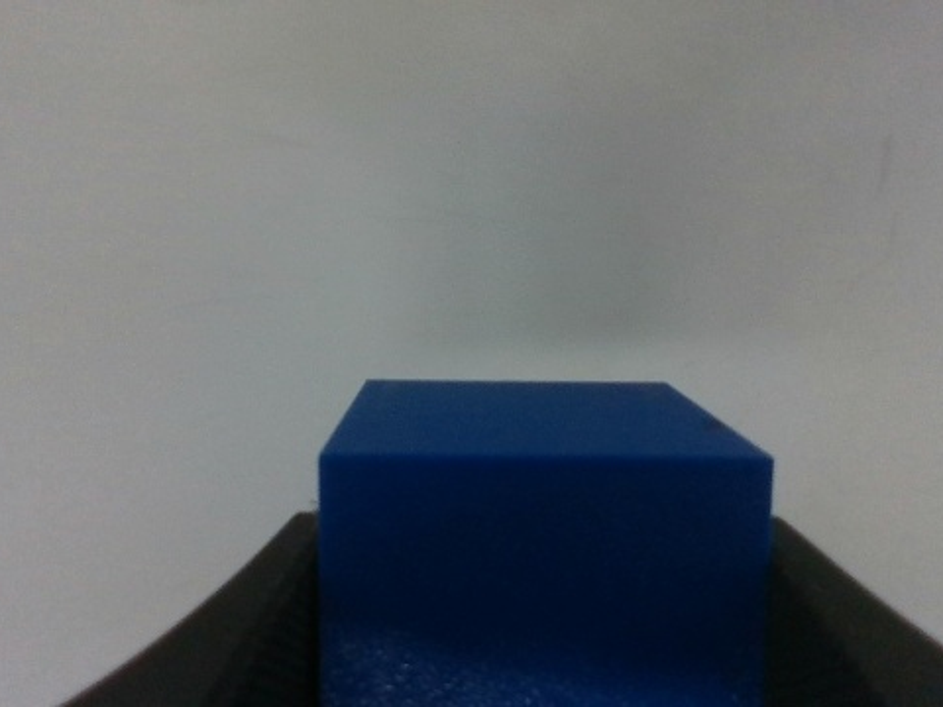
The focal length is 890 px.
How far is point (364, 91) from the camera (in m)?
0.211
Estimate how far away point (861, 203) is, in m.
0.230
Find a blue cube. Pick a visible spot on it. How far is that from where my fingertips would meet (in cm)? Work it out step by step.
Where the fingertips would meet: pixel (531, 588), depth ≈ 11.9 cm
Blue cube: pixel (545, 509), depth ≈ 11.2 cm
Forward = object depth − fingertip depth = 11.2 − 11.9 = -0.7 cm
Right of the fingertips ≈ 0.1 cm
Down from the fingertips ≈ -1.2 cm
Distance = √(forward² + right² + down²) = √((-0.7)² + 0.1² + (-1.2)²) = 1.4 cm
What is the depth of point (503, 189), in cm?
21.8
